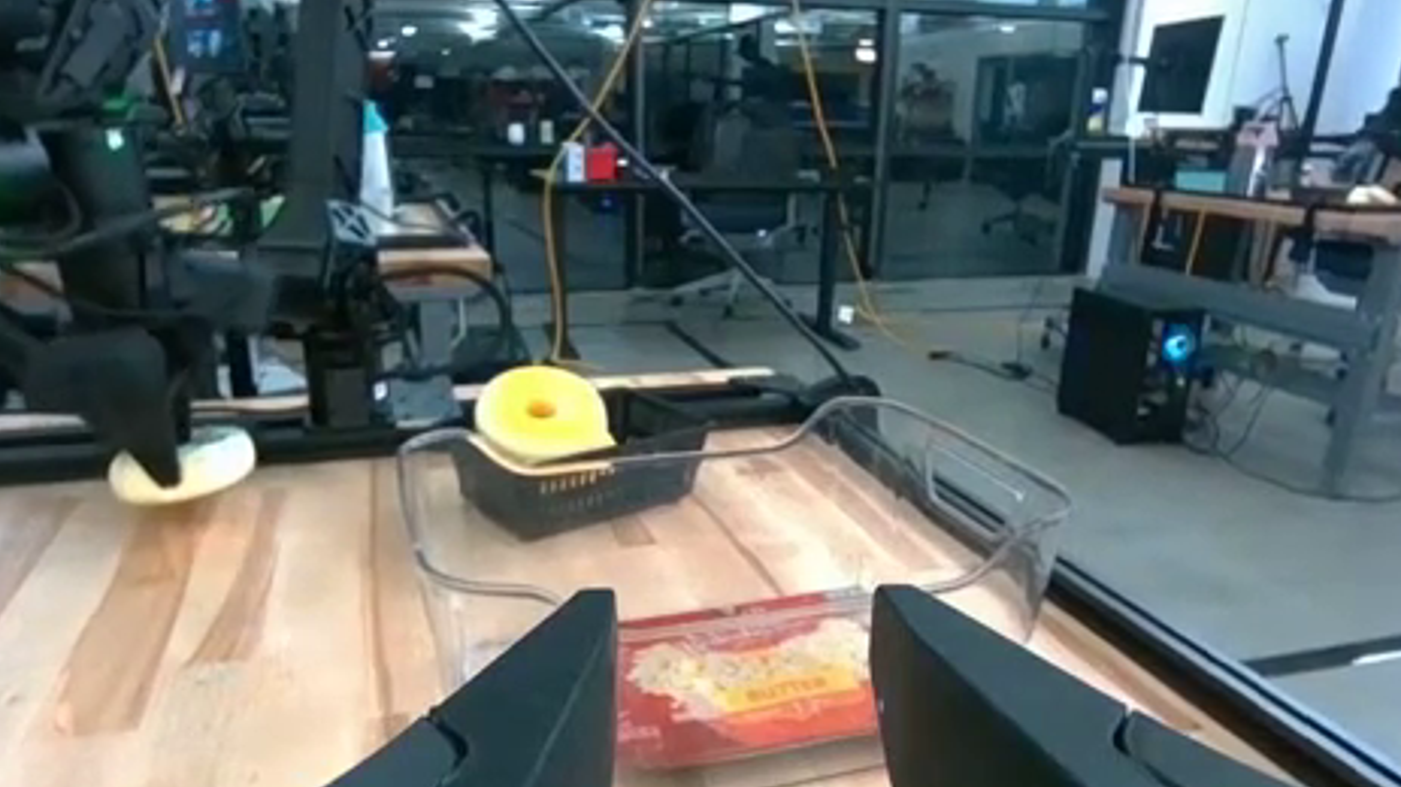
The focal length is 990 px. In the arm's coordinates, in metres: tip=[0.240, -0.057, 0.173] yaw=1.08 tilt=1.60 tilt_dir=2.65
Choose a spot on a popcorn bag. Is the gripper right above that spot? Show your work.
Popcorn bag: at (742, 676)
Where the gripper would land: below the picture
Gap right in the picture ≈ 0.015 m
Gap up in the picture ≈ 0.267 m
Picture right, in the arm's axes = (cos(yaw), sin(yaw)) = (cos(1.08), sin(1.08)) = (0.471, 0.882)
Picture up, in the arm's axes = (-sin(yaw), cos(yaw)) = (-0.882, 0.471)
Move = gap right × picture right + gap up × picture up = 0.015 × (0.471, 0.882) + 0.267 × (-0.882, 0.471) = (-0.228, 0.139) m
New position = tip + move = (0.240, -0.057) + (-0.228, 0.139) = (0.012, 0.082) m
Distance to move = √((-0.228)² + 0.139²) = 0.267 m
Lined up (within 0.02 m)? 0.267 ≥ 0.02, so no
